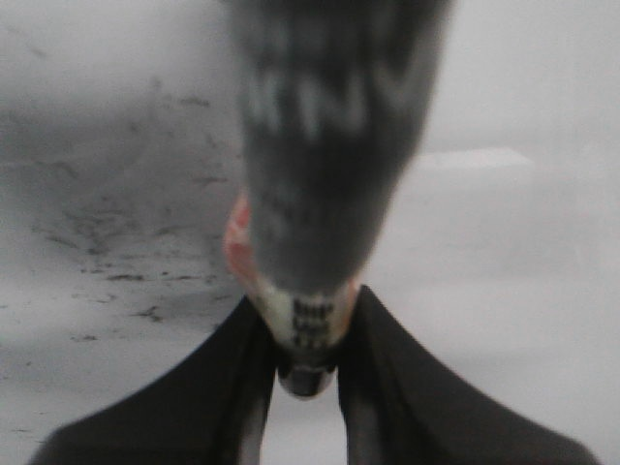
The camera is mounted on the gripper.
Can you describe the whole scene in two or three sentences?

A large, blurry grey cylinder with pale lettering comes down from the top of the view, with red, white and black parts toward its lower end. Dark gripper fingers reach in from the bottom edge. Behind them is a pale grey surface with dark smudges on the left and a bright reflection on the right.

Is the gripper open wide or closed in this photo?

Closed, or nearly so

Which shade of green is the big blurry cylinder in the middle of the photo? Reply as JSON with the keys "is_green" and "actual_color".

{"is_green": false, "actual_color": "grey"}

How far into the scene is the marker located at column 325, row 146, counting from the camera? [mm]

Estimated at 88 millimetres.

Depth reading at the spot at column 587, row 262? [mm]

I'd say 120 millimetres.

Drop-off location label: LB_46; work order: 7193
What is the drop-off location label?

LB_46

